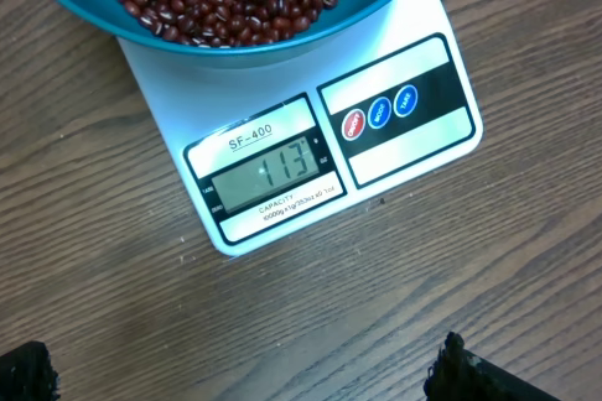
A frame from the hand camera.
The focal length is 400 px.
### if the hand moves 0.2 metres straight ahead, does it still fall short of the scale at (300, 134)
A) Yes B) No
B

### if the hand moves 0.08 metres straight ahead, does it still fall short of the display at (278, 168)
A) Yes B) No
A

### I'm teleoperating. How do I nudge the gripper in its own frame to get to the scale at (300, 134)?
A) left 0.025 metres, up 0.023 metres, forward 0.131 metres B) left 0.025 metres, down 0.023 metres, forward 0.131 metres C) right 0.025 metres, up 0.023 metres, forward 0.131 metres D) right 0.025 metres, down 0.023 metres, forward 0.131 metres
C

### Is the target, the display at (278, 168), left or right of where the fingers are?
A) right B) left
A

